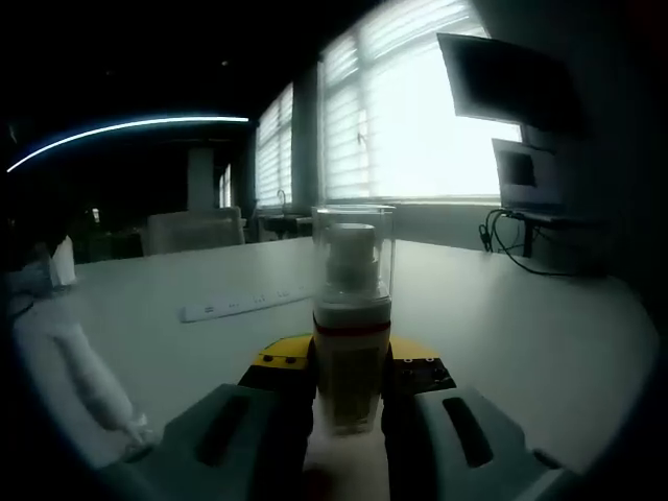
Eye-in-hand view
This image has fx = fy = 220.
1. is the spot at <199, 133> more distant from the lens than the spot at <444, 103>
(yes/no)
yes
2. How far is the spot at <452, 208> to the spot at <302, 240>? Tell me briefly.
About 803 millimetres apart.
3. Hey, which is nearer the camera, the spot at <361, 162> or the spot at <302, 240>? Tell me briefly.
Going with the spot at <302, 240>.
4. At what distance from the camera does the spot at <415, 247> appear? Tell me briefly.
Depth: 693 millimetres.
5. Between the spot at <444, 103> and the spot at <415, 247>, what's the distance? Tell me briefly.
About 940 millimetres.
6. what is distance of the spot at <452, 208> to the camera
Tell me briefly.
It's 1086 millimetres away.
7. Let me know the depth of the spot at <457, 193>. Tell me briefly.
The camera is 1060 millimetres from the spot at <457, 193>.
